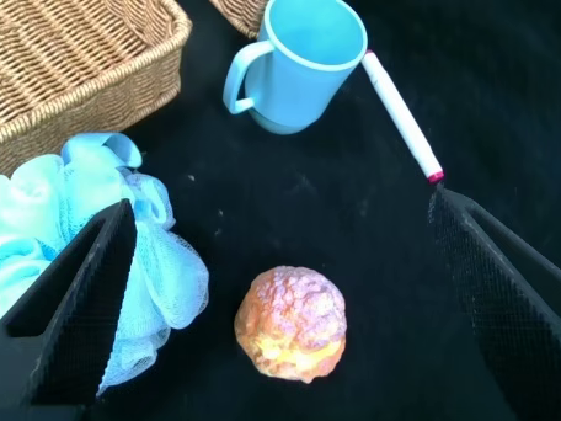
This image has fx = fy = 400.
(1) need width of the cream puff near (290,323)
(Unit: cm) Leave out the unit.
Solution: 7.3
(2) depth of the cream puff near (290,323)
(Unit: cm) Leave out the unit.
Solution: 24.4
